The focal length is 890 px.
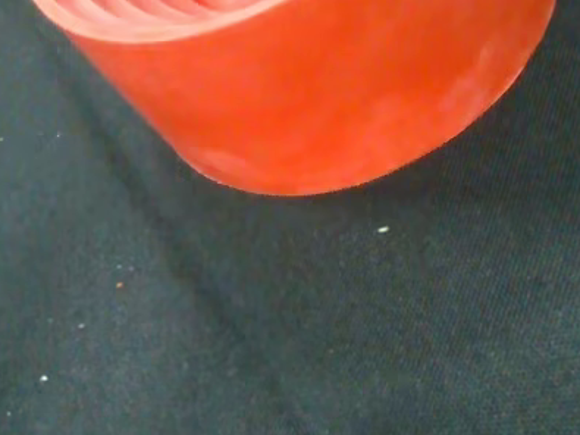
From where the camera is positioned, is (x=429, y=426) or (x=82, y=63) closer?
(x=429, y=426)

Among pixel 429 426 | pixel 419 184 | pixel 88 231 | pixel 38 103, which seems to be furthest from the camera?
pixel 38 103

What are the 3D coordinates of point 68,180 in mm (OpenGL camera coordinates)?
(-51, 9, -204)

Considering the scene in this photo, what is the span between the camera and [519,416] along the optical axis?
13.8cm

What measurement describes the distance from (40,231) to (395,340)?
89 millimetres

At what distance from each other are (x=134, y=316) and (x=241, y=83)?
57 millimetres

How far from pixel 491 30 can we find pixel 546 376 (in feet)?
0.19

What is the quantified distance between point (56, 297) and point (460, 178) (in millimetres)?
86

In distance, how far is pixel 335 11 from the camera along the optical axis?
13.4cm

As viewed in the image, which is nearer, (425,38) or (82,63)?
(425,38)

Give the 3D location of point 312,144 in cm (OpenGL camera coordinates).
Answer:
(0.4, 1.3, -15.9)

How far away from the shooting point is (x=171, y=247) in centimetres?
18.1

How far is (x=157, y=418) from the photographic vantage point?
0.534ft

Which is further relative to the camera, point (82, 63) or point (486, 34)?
point (82, 63)

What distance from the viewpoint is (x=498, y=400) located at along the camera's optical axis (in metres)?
0.14

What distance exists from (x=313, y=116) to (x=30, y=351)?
7.8cm

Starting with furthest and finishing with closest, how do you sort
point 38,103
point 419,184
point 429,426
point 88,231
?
point 38,103
point 88,231
point 419,184
point 429,426

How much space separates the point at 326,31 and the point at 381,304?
4.9 cm

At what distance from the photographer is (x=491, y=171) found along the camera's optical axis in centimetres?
16.1

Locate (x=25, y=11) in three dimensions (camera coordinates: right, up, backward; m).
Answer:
(-0.072, 0.057, -0.243)

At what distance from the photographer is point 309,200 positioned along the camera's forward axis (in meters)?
0.17

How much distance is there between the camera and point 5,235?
202 mm

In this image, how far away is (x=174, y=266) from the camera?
17.9 cm
